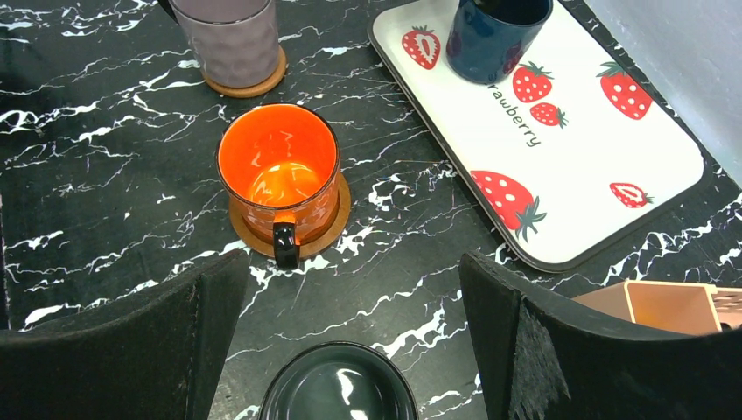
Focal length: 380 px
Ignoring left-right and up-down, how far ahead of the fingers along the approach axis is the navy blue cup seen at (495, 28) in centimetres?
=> 28.8cm forward.
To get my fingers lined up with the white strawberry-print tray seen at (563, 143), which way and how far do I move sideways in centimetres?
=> Should be 21.9cm to the right.
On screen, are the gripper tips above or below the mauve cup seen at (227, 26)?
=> The gripper tips appear below the mauve cup seen at (227, 26) in the photo.
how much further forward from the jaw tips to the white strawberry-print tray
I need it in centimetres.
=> Roughly 23.7cm ahead of the tips.
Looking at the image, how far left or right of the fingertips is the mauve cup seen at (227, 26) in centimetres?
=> 11.0cm to the left, roughly.
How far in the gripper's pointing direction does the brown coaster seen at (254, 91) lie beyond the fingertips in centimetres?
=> 26.8cm or so.
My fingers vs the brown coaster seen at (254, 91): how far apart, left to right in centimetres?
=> 11.1cm to the left, more or less.
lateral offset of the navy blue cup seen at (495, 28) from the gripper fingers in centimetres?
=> It's 13.2cm to the right.
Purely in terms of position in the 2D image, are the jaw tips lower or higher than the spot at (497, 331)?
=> The jaw tips are higher in the 2D image.
